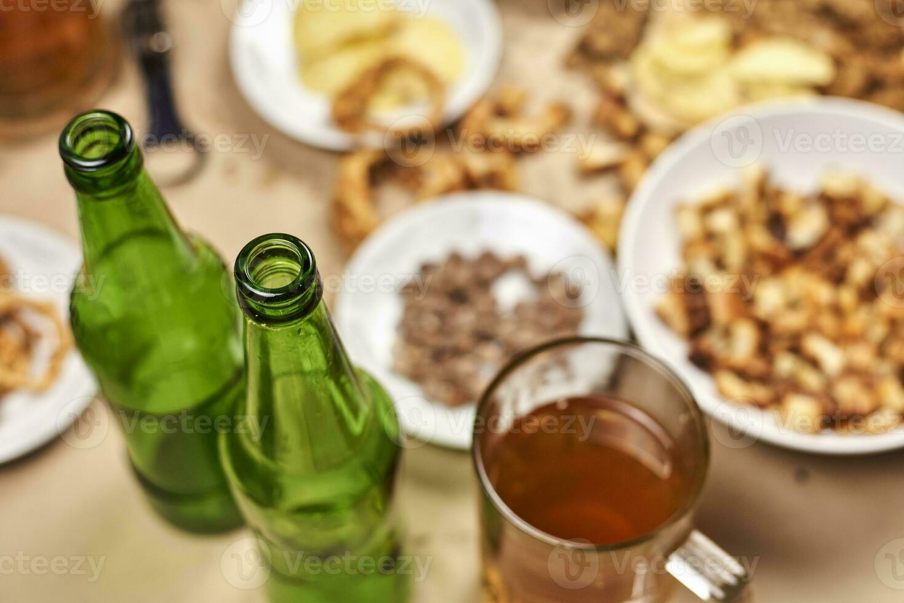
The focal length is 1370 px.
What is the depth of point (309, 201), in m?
0.823
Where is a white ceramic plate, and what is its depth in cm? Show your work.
Position in the image: (465, 237)
Opposite edges: (346, 343), (582, 226)
Apparent size = √((582 − 346)² + (343 − 226)²) = 263 px
Real size ≈ 15.0 cm
Depth = focal length × real size / apparent size = 1370 × 15.0 / 263 = 78.1 cm
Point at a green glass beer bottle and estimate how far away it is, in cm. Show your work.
Position in the image: (154, 325)
Opposite edges: (96, 111), (211, 531)
Apparent size = √((211 − 96)² + (531 − 111)²) = 435 px
Real size ≈ 20.4 cm
Depth = focal length × real size / apparent size = 1370 × 20.4 / 435 = 64.2 cm
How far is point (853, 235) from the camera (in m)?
0.780
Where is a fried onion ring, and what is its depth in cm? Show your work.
Position in the image: (369, 87)
Opposite edges: (333, 107), (444, 90)
Apparent size = √((444 − 333)² + (107 − 90)²) = 112 px
Real size ≈ 6.9 cm
Depth = focal length × real size / apparent size = 1370 × 6.9 / 112 = 84.4 cm
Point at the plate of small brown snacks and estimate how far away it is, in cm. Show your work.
Position in the image: (468, 302)
Opposite edges: (352, 356), (593, 240)
Apparent size = √((593 − 352)² + (356 − 240)²) = 267 px
Real size ≈ 15.1 cm
Depth = focal length × real size / apparent size = 1370 × 15.1 / 267 = 77.5 cm
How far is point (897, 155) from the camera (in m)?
0.792
